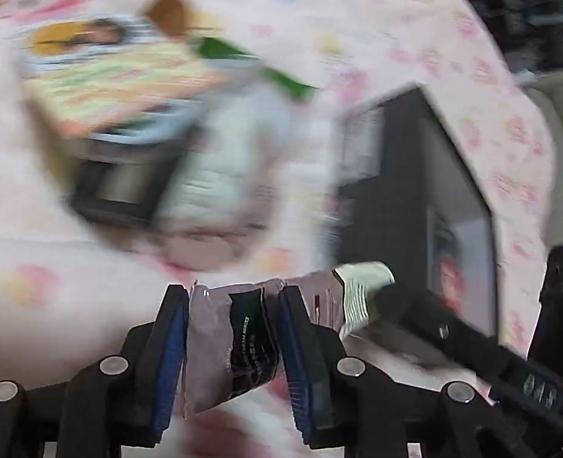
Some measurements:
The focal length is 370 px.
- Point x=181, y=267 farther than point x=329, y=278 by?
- 0.048 metres
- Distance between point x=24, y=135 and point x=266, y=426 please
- 0.243 metres
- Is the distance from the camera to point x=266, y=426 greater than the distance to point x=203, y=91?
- yep
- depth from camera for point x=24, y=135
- 0.162 metres
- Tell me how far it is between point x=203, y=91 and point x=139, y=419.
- 0.182 metres
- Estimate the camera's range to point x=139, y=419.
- 0.066 metres
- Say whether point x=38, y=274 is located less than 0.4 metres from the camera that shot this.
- yep
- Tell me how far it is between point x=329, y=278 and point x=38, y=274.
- 0.140 metres
